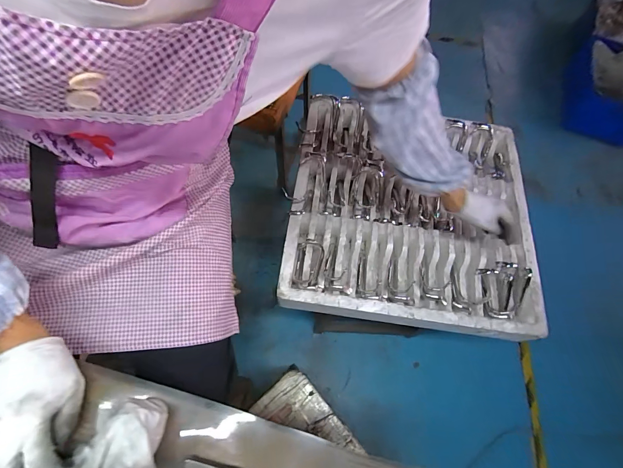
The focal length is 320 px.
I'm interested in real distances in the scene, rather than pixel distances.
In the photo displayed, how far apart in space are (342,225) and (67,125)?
1.759 feet

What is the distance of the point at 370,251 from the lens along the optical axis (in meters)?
0.71

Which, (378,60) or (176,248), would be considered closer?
(378,60)

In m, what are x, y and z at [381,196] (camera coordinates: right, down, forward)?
(0.173, -0.091, 0.785)

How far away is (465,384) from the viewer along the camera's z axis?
1272 mm

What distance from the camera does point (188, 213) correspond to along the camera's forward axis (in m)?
0.48

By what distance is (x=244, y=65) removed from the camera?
24.7cm

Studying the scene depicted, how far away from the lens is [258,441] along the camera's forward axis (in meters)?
0.34

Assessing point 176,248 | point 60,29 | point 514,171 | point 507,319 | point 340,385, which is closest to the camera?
point 60,29

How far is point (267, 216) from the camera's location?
4.185 ft

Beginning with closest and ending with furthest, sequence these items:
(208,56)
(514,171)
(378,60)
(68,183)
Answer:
(208,56) → (378,60) → (68,183) → (514,171)

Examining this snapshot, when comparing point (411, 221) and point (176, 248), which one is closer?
point (176, 248)

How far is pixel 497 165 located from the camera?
0.82m

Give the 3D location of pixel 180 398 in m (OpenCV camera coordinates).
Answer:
(-0.142, 0.179, 0.348)

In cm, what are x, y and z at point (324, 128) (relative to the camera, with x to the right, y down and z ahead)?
(3.5, -28.2, 85.6)

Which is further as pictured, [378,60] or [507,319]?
[507,319]

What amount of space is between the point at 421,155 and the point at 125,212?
450mm

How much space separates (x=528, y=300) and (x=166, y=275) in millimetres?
703

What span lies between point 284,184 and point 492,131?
2.380 ft

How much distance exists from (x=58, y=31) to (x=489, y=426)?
1556mm

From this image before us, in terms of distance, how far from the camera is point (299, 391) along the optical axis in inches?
28.30

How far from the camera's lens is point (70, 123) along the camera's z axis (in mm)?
240

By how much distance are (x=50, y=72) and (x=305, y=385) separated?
2.315ft
